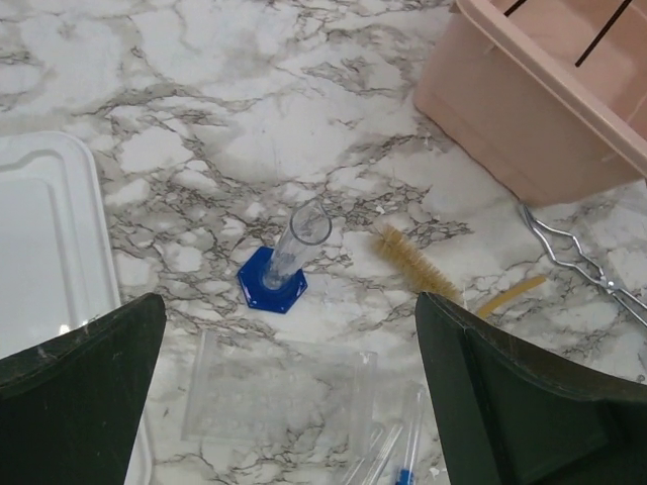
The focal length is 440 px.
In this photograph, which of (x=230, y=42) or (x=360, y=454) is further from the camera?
(x=230, y=42)

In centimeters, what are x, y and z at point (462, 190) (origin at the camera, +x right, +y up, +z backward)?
(13.2, 4.9, -41.9)

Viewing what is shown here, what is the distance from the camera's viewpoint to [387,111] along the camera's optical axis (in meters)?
0.42

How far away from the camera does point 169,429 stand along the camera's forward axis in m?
0.32

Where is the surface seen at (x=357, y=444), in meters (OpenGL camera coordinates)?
(0.026, -0.159, -0.343)

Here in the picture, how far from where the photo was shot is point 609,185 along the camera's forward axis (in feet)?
1.09

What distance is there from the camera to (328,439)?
1.113ft

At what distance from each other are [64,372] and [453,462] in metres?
0.10

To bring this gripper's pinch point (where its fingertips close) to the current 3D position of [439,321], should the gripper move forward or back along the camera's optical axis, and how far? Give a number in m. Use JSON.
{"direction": "back", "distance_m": 0.024}

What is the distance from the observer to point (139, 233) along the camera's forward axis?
13.61 inches

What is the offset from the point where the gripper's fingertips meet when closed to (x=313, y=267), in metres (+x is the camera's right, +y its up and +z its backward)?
(0.002, 0.000, -0.222)

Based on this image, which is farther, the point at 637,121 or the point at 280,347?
the point at 637,121

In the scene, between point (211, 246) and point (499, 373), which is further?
point (211, 246)

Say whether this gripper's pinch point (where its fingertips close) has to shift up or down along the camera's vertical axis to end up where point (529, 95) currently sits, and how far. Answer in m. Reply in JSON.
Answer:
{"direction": "up", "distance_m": 0.125}

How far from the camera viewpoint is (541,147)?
1.136 feet

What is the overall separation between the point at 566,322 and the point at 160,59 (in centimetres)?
44.2

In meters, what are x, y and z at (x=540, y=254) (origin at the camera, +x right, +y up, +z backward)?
(0.207, -0.011, -0.421)

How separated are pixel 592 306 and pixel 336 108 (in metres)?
0.31

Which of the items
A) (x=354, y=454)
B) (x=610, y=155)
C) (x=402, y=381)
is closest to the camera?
(x=610, y=155)

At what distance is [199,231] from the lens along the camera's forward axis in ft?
1.17

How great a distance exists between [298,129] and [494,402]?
342 mm

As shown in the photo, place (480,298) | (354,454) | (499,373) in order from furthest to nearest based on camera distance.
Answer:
1. (480,298)
2. (354,454)
3. (499,373)

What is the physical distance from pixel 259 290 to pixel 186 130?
152 millimetres

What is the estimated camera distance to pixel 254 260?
35.7 cm

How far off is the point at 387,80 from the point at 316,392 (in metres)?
0.30

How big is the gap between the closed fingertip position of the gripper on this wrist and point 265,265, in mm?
202

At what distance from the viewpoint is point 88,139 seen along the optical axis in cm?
35.5
